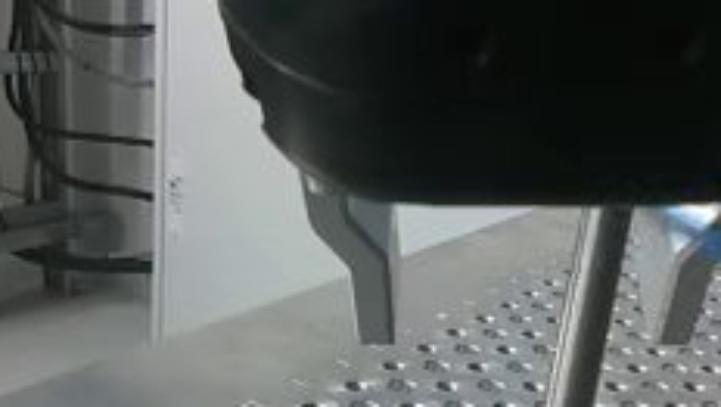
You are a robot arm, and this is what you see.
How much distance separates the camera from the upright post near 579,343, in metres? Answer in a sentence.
From where the picture was taken, the upright post near 579,343 is about 0.216 m away.
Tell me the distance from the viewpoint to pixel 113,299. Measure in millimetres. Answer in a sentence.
Seen from the camera, pixel 113,299 lies at a depth of 2058 mm.
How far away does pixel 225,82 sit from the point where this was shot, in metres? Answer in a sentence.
The z-distance from the camera to pixel 225,82 is 1.526 m.
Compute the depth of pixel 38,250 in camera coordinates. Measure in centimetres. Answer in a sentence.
From where the picture was taken, pixel 38,250 is about 197.6 cm away.
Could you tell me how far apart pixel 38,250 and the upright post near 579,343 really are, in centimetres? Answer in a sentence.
In the real scene, pixel 38,250 and the upright post near 579,343 are separated by 189.2 cm, point to point.
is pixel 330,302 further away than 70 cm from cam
No.
